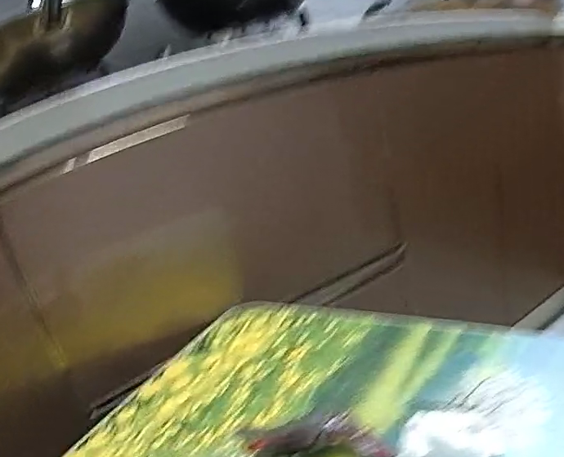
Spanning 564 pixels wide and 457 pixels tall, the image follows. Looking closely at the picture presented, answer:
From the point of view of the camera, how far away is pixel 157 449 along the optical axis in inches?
18.21

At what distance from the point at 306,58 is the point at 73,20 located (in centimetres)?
37.0

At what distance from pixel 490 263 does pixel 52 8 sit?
0.950 m

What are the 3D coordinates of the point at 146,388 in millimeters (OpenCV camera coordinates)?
(-168, 188, 577)

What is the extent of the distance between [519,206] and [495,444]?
811 mm

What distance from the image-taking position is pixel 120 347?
637 mm

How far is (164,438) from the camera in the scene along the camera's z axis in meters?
0.477

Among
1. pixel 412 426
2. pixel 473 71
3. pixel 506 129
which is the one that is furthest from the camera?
pixel 506 129

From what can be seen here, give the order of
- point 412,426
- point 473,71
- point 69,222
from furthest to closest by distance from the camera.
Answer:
1. point 473,71
2. point 69,222
3. point 412,426

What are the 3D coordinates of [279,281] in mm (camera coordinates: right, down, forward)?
(-4, 79, 751)

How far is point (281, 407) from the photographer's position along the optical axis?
0.475m

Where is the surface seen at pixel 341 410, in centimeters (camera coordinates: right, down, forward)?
(5.4, 16.8, 44.6)

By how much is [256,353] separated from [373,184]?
0.367 meters

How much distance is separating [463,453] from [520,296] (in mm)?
879

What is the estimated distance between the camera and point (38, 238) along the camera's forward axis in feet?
1.855

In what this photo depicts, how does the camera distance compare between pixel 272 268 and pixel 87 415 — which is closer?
pixel 87 415

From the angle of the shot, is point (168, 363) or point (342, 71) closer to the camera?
point (168, 363)

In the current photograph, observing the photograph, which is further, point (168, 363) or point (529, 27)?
point (529, 27)

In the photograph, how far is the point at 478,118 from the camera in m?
0.924

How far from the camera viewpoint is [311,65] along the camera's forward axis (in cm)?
72.1

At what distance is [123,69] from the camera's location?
1.132 m

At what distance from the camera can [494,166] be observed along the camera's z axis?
0.971 m

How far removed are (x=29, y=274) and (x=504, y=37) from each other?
0.951m
